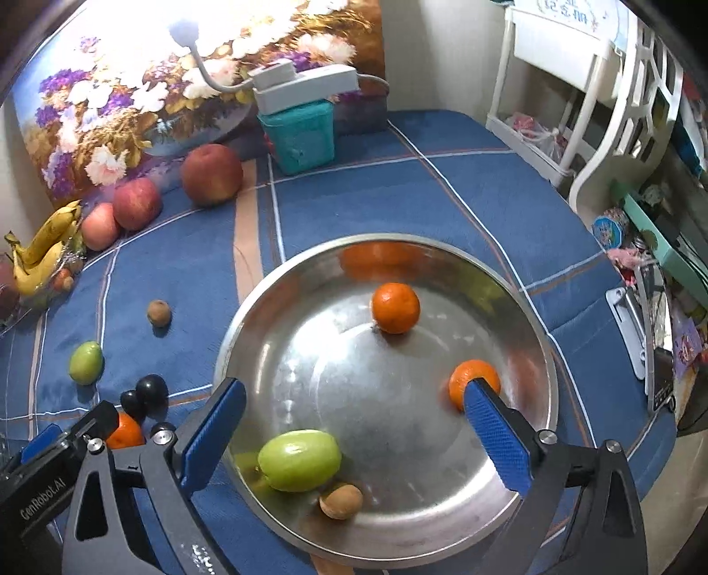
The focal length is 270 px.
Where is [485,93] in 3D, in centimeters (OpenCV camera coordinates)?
(27.2, -43.3, 38.2)

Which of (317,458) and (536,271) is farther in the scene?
(536,271)

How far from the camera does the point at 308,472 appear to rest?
0.427 ft

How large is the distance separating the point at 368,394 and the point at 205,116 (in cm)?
38.9

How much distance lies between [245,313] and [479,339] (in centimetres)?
17.6

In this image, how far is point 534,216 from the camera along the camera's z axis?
264 millimetres

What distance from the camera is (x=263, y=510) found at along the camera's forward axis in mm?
119

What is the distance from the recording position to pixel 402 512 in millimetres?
139

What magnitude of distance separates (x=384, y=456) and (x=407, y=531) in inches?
2.29

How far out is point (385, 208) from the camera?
265mm

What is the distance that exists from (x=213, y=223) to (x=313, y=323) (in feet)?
0.570

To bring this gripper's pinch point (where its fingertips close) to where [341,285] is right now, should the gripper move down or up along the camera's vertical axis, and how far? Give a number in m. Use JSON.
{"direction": "up", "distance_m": 0.051}

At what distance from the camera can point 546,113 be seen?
43.2cm

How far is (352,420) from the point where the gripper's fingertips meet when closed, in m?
0.064

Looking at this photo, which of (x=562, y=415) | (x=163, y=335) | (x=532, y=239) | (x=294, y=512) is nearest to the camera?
(x=294, y=512)

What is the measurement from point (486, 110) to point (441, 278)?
49.3 cm

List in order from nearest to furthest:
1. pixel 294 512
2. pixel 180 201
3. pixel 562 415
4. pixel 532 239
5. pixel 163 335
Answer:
pixel 294 512
pixel 562 415
pixel 163 335
pixel 532 239
pixel 180 201

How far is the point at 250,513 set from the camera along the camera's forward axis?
139mm

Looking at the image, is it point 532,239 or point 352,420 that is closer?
point 352,420

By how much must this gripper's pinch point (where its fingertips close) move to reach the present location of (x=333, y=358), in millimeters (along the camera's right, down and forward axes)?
(-15, 4, 68)

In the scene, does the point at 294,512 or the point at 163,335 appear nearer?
the point at 294,512

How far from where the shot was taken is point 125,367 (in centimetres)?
19.1

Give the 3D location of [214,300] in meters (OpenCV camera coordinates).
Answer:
(-0.122, -0.003, 0.219)

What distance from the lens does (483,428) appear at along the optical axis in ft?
0.296

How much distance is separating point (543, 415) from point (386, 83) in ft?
1.352

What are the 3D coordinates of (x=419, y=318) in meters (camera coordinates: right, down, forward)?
(0.053, 0.011, 0.211)

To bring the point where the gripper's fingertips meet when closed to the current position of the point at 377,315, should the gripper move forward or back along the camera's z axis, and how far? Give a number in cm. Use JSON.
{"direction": "forward", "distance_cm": 6.0}
